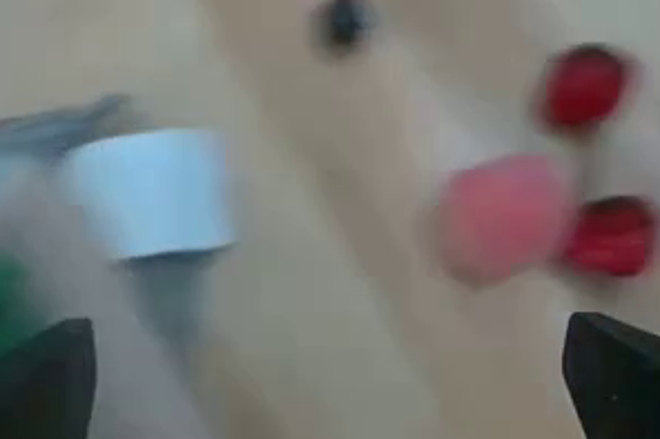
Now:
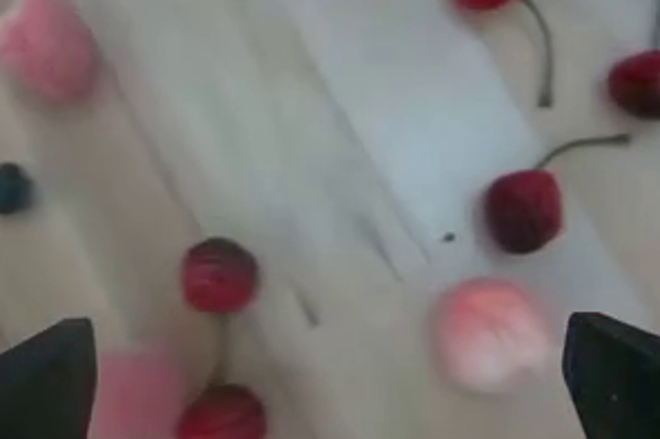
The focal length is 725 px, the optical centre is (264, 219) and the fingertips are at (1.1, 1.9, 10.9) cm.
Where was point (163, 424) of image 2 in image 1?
[536, 243]
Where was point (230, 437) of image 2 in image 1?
[628, 244]
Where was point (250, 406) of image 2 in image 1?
[648, 210]
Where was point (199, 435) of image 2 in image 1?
[588, 245]
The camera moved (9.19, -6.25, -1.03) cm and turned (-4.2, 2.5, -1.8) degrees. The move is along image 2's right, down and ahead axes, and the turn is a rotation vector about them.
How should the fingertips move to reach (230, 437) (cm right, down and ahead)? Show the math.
In image 1: (628, 244)
Lens distortion: small
With the camera's turn undone = (628, 244) rotated by (4.2, -2.5, 1.8) degrees = (589, 202)
Shift in x = 589 - 230 = 359 px
Pixels from centre = 589 - 264 = 325 px
Depth = (focal length * move right - pixels from centre * move ahead) / shift = (725 * 9.19 - 325 * (-1.03)) / 359 = (6662.75 - (-334.75)) / 359 = 6997.5 / 359 = 19.5 cm
Right of the camera = (x - centre x) * depth / focal length = (230 - 264) * 19.5 / 725 = -0.9 cm
Down from the camera = (y - centre y) * depth / focal length = (437 - 219) * 19.5 / 725 = 5.9 cm
From the fingertips = (right, down, depth) - fingertips = (-0.9, 5.9, 19.5) - (1.1, 1.9, 10.9) = (-2.0, 4.0, 8.6) cm
Between the fingers? no
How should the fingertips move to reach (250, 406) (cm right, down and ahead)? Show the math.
In image 1: (648, 210)
Lens distortion: small
With the camera's turn undone = (648, 210) rotated by (4.2, -2.5, 1.8) degrees = (610, 169)
Shift in x = 610 - 250 = 360 px
Pixels from centre = 610 - 264 = 346 px
Depth = (focal length * move right - pixels from centre * move ahead) / shift = (725 * 9.19 - 346 * (-1.03)) / 360 = (6662.75 - (-356.38)) / 360 = 7019.13 / 360 = 19.5 cm
Right of the camera = (x - centre x) * depth / focal length = (250 - 264) * 19.5 / 725 = -0.4 cm
Down from the camera = (y - centre y) * depth / focal length = (406 - 219) * 19.5 / 725 = 5.0 cm
From the fingertips = (right, down, depth) - fingertips = (-0.4, 5.0, 19.5) - (1.1, 1.9, 10.9) = (-1.5, 3.1, 8.6) cm
Between the fingers? no
